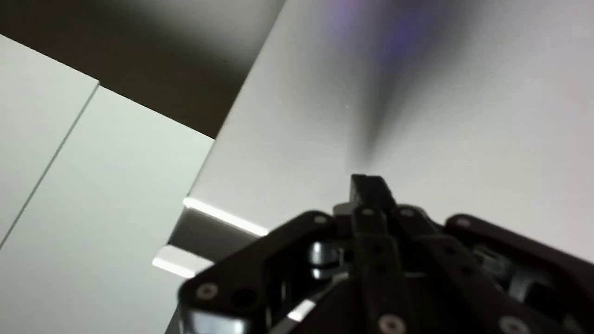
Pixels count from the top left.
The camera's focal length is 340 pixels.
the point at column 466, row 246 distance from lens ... 11.3 cm
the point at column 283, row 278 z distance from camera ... 10.6 cm
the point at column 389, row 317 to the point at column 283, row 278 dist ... 4.3 cm
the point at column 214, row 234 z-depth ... 23.6 cm
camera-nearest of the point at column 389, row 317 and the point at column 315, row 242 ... The point at column 389, row 317
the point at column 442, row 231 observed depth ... 12.1 cm
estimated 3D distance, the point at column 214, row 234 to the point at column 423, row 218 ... 15.5 cm
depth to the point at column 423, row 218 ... 12.4 cm
